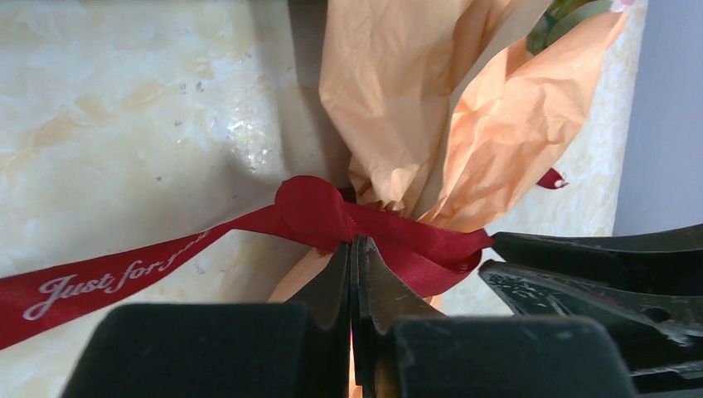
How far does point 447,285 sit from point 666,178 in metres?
0.529

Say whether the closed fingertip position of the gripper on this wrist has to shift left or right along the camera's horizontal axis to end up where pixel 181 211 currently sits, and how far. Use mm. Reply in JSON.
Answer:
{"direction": "left", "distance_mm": 83}

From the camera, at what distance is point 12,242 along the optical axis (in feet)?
0.437

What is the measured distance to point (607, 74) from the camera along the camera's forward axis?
42.5cm

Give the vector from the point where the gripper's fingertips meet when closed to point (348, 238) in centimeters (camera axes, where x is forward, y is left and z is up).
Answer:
(0.7, 0.4, 0.2)

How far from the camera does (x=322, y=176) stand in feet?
0.690

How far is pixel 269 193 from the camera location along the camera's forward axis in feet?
0.632

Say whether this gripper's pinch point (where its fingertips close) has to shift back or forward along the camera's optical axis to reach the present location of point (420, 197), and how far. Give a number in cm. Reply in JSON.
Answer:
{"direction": "forward", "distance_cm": 3.5}

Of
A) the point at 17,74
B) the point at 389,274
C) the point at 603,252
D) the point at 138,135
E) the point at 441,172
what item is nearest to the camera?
the point at 389,274

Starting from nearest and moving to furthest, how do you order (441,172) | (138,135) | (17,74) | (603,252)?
1. (17,74)
2. (138,135)
3. (441,172)
4. (603,252)

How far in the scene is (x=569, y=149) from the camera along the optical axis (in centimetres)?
40.3

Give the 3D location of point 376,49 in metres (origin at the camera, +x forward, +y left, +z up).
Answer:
(0.163, -0.009, 0.068)

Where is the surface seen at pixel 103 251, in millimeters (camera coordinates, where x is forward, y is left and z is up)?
(151, 108, -22)

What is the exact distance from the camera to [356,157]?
6.82 inches

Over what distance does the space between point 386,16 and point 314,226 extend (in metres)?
0.099

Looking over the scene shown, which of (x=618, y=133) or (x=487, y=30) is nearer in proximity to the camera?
(x=487, y=30)

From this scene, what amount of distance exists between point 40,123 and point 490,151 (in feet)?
0.688

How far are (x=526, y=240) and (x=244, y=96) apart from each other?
7.08 inches

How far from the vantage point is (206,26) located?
0.157 metres

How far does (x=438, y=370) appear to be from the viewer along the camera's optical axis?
3.0cm

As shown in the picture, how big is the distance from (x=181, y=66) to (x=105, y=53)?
2.8cm

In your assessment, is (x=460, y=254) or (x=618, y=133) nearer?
(x=460, y=254)

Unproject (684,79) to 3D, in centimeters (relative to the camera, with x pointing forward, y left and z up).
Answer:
(48.1, -44.3, 16.3)

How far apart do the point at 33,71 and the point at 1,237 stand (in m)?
0.062

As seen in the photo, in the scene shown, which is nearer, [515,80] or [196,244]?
[196,244]

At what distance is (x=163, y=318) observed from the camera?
33 millimetres

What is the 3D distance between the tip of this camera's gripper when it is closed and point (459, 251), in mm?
69
